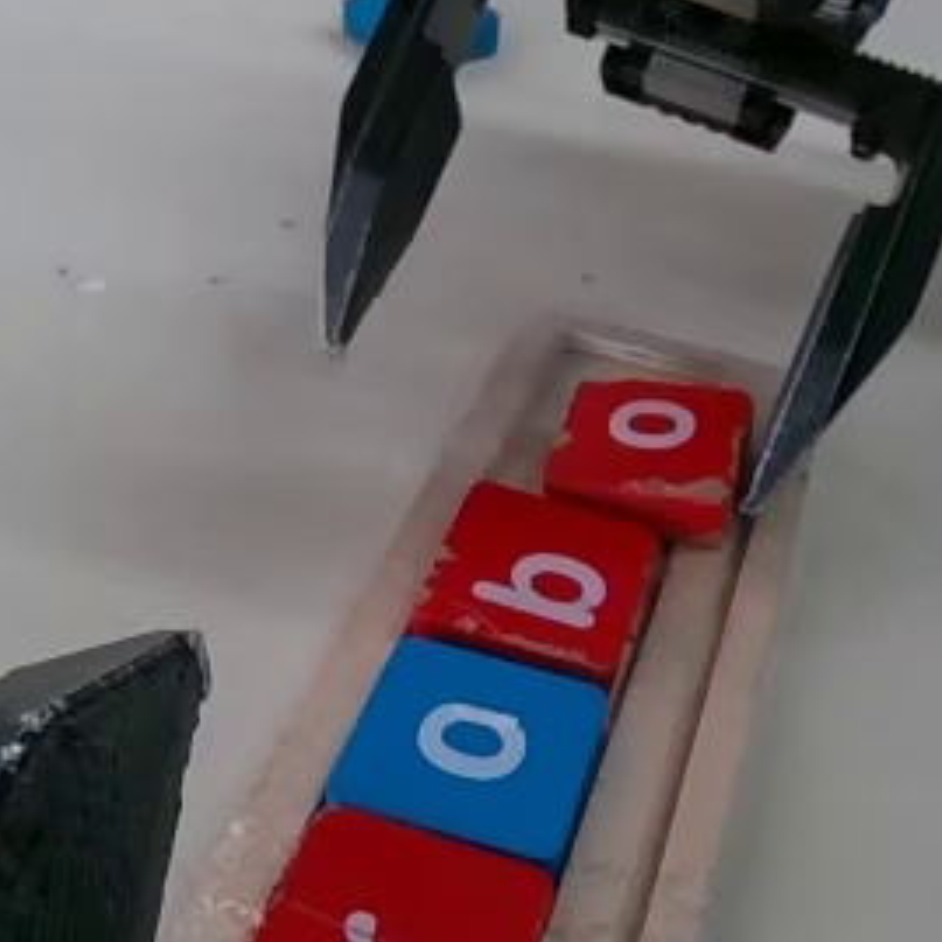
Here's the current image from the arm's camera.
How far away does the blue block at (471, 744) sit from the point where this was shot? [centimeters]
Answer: 18.3 centimeters
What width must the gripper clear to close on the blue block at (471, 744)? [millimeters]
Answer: 31 millimeters
